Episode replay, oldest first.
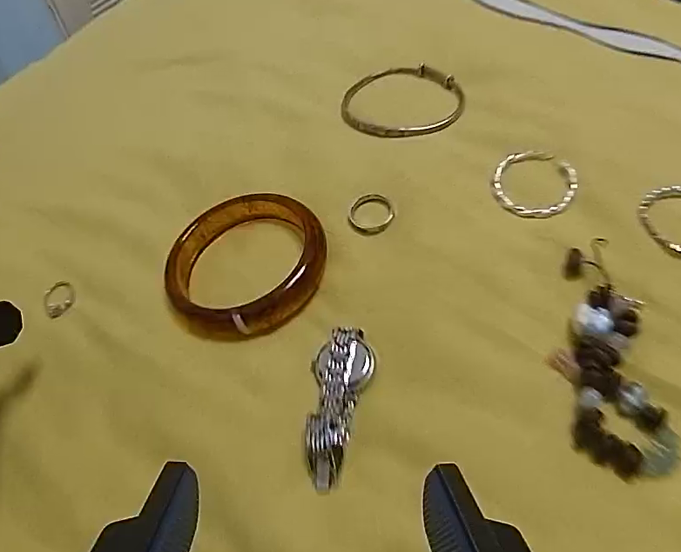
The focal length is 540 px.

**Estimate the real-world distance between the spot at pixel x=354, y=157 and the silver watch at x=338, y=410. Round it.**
It comes to 5 inches.

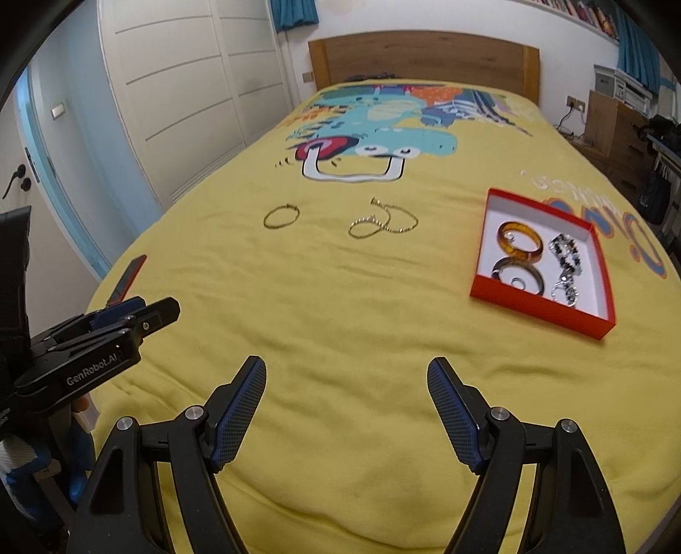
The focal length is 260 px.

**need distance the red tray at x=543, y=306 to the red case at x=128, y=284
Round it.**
~30 inches

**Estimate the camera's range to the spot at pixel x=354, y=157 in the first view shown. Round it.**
It's 11 inches away.

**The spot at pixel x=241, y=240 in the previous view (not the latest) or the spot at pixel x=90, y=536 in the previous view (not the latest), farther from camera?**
That would be the spot at pixel x=241, y=240 in the previous view (not the latest).

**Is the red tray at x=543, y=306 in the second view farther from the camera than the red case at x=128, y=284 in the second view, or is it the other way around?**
The red case is further.

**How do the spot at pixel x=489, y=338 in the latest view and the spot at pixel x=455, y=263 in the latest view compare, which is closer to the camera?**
The spot at pixel x=489, y=338 in the latest view, it seems.

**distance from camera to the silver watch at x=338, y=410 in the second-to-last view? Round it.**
The depth is 7 inches.

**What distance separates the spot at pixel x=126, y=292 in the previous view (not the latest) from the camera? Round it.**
Depth: 10 inches.

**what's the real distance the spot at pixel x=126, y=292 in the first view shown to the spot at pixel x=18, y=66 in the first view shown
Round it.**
~44 inches

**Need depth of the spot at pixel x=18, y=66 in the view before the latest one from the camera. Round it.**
Maybe 40 inches.

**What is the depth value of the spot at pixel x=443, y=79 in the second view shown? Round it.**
Close to 47 inches.

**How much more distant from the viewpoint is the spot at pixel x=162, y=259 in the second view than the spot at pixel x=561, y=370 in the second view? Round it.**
Estimated 11 inches.

